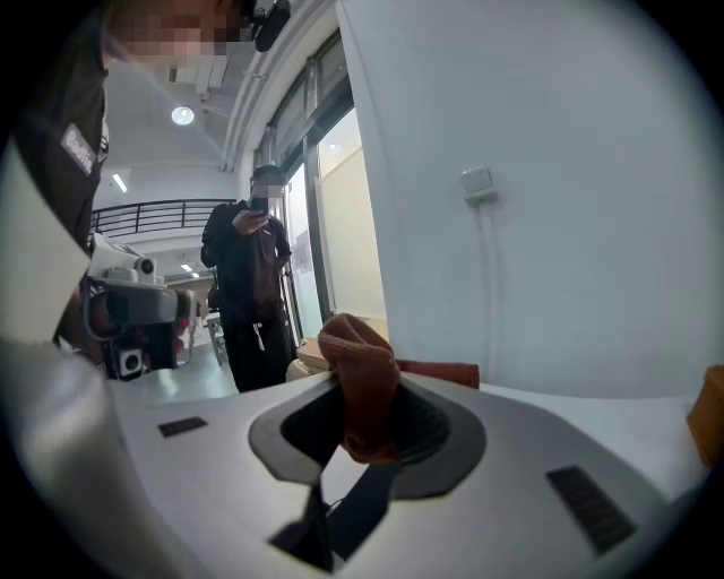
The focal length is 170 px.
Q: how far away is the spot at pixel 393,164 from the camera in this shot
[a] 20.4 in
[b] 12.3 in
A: a
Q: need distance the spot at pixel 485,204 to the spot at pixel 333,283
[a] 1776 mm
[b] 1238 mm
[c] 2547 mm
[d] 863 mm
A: b
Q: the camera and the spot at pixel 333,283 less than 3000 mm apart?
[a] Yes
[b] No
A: a
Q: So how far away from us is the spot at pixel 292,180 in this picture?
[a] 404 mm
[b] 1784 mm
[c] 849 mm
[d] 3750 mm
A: b
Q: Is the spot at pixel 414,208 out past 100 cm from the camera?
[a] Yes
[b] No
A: b
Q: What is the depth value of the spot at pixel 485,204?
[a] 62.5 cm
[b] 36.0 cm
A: b
